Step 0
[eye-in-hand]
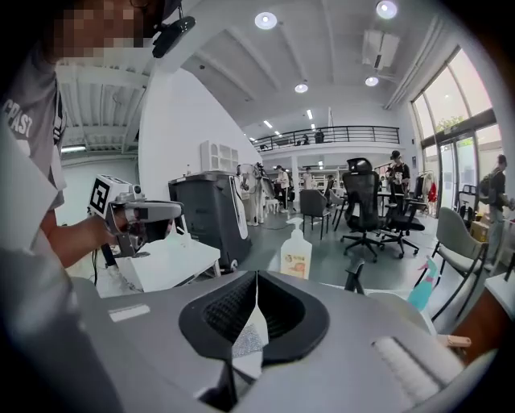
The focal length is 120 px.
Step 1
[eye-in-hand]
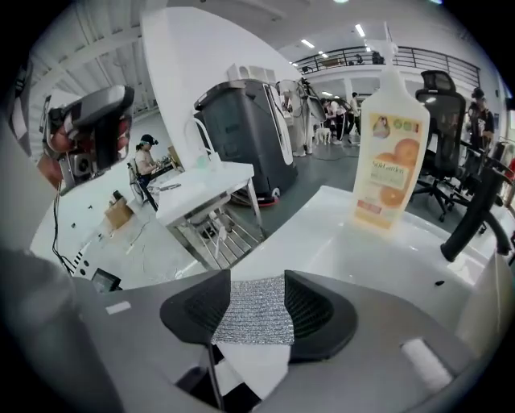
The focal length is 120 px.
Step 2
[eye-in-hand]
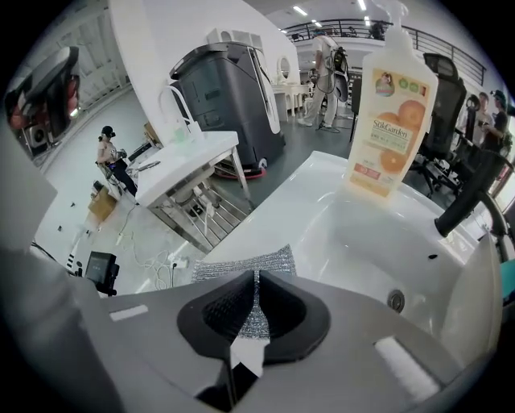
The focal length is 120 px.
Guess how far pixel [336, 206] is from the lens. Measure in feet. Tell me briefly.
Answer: I'd estimate 0.6 feet.
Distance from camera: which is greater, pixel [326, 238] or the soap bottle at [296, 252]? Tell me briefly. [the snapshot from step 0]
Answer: Pixel [326, 238] lies farther out.
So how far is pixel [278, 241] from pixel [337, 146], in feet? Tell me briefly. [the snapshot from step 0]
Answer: It comes to 16.9 feet.
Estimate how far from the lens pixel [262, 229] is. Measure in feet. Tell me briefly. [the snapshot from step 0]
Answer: The camera is 8.3 feet from pixel [262, 229].
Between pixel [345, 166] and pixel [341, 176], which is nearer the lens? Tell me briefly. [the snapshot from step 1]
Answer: Pixel [341, 176] is nearer the lens.
